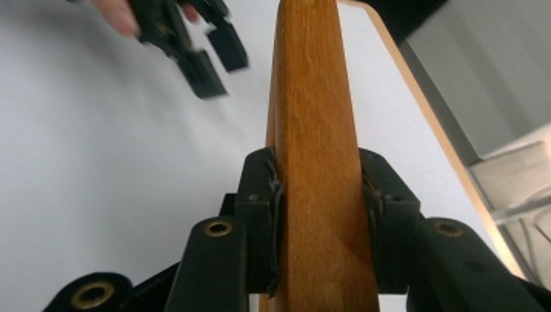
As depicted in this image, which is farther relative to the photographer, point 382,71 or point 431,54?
point 431,54

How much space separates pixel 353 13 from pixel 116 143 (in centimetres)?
40.4

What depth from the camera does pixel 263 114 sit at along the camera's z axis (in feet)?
1.100

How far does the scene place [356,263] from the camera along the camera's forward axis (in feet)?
0.248

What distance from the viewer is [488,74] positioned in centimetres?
155.7

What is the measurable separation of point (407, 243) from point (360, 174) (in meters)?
0.021

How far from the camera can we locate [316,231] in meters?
0.078

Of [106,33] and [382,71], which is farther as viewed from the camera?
[382,71]

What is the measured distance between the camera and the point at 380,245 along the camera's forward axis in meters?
0.077

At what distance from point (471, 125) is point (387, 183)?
6.100 ft

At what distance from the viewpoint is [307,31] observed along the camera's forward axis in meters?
0.122

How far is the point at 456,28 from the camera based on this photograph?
1.646 metres

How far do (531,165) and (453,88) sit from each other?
83.1 cm

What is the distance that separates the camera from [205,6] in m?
0.264

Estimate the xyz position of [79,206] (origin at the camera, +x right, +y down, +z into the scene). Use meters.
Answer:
(-0.131, 0.034, 0.226)

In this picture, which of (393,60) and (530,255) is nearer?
(393,60)

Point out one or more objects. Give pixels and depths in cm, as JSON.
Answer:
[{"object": "wooden block", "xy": [308, 88], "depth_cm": 10.2}]

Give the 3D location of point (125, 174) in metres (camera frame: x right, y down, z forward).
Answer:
(-0.110, 0.014, 0.249)
